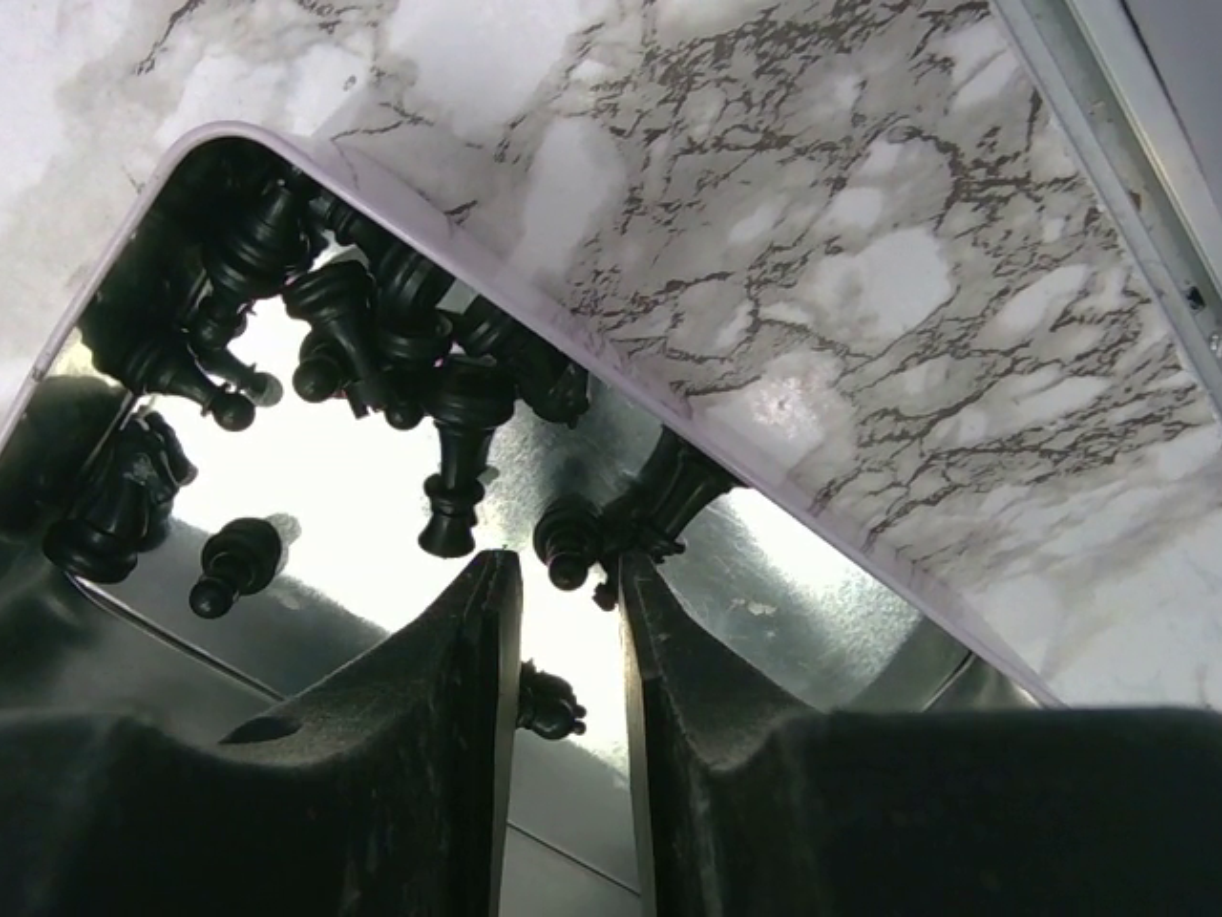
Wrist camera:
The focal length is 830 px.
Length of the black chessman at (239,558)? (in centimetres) Probably 2.3cm.
